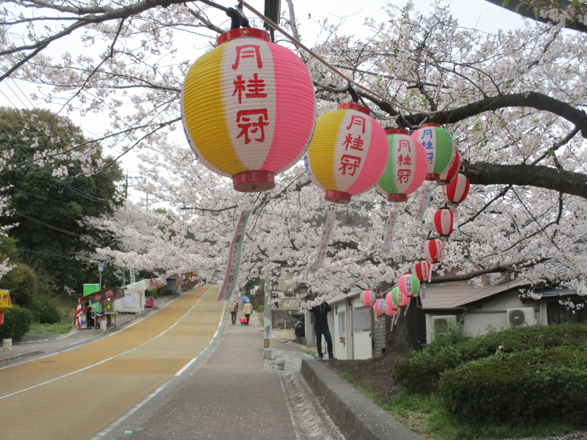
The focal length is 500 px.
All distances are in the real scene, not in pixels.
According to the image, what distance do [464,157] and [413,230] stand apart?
362cm

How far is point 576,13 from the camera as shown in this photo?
151 inches

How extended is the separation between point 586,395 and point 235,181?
4.68 m

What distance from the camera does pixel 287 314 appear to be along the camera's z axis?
1395 inches

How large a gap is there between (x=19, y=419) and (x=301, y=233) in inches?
307

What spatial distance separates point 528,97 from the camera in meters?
5.57

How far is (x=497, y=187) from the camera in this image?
32.7 feet

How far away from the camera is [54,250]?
34.9 m

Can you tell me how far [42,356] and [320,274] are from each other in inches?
489

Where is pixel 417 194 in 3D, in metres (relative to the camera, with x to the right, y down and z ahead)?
(2.39, -0.49, 9.70)

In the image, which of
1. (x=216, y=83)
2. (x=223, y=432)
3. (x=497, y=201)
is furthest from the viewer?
(x=497, y=201)

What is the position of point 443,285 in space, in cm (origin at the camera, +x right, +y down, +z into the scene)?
(536, 232, 1797)

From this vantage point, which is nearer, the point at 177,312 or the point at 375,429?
the point at 375,429

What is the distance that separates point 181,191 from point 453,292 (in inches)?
379

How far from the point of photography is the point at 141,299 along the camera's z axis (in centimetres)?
4109

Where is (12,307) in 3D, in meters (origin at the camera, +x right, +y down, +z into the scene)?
(-12.49, 3.89, 22.44)

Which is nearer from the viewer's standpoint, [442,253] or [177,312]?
[442,253]

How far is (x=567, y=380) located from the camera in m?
5.65

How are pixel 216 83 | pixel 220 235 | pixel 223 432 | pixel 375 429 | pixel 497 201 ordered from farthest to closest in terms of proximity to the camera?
pixel 220 235 > pixel 497 201 > pixel 223 432 > pixel 375 429 > pixel 216 83

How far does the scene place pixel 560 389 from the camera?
5.71 m

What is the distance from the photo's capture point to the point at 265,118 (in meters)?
3.49

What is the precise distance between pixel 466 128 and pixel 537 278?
16.1 feet

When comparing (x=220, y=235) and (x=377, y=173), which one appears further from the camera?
(x=220, y=235)
